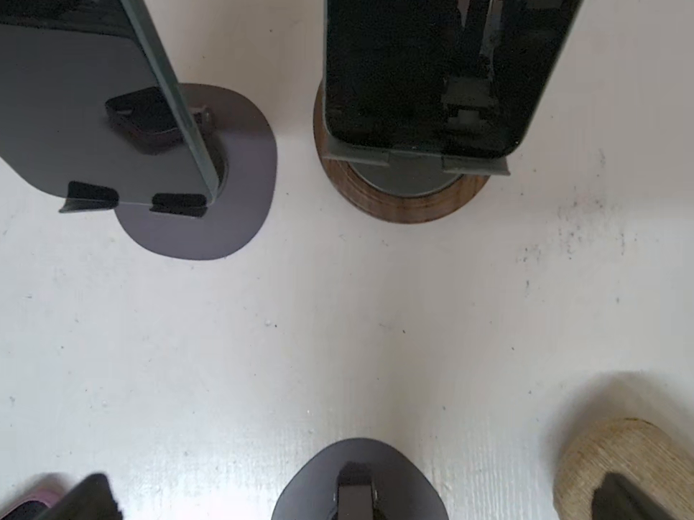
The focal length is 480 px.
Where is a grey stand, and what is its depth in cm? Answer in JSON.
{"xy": [360, 499], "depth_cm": 21.9}
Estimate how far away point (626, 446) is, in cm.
20.4
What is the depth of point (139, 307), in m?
0.24
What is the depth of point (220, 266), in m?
0.24
